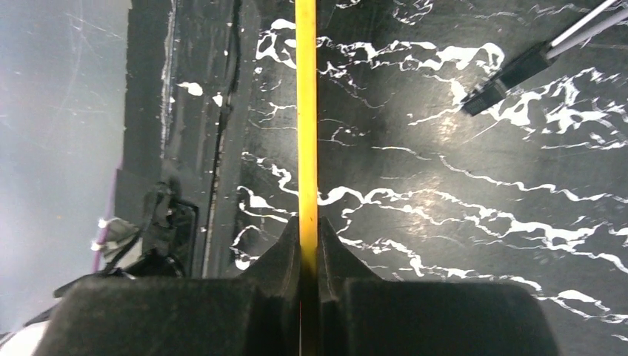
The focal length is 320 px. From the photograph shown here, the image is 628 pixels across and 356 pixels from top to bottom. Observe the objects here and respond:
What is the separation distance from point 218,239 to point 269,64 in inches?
8.00

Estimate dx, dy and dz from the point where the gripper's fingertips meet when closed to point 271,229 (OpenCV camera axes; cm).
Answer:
(-3.9, 3.5, 20.3)

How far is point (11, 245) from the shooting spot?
18.54 inches

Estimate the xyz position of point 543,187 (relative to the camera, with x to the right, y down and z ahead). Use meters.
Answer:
(0.197, 0.005, 0.274)

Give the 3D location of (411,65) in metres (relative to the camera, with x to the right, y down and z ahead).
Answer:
(0.084, -0.101, 0.279)

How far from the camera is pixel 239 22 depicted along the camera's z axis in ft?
1.026

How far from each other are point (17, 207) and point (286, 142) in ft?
1.368

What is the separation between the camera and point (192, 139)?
35.4cm

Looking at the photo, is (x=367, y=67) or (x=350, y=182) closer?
(x=367, y=67)

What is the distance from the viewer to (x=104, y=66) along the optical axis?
0.358 meters

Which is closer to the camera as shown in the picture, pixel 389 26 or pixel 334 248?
pixel 334 248

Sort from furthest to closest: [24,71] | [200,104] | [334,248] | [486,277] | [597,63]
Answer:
[24,71] → [200,104] → [486,277] → [597,63] → [334,248]

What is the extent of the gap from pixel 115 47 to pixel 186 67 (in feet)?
0.291

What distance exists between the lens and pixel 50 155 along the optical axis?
0.410 m

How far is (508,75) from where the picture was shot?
244mm

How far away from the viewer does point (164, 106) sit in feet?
1.147

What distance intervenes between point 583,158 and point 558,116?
4.1 centimetres

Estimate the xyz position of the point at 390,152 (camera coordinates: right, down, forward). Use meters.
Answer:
(0.071, -0.027, 0.300)

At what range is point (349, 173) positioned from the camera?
1.033 ft

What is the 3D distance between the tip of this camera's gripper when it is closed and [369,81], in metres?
0.187

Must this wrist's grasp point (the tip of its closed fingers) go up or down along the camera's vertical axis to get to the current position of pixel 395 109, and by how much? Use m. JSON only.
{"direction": "up", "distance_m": 0.083}

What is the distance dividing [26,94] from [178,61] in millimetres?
226

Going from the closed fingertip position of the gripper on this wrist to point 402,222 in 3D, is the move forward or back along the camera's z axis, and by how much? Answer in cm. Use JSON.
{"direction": "forward", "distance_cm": 16.3}

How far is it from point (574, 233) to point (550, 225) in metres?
0.020

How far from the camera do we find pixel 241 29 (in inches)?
12.33

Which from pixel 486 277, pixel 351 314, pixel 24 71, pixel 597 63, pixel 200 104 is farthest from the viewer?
pixel 24 71

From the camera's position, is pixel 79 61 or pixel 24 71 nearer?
pixel 79 61
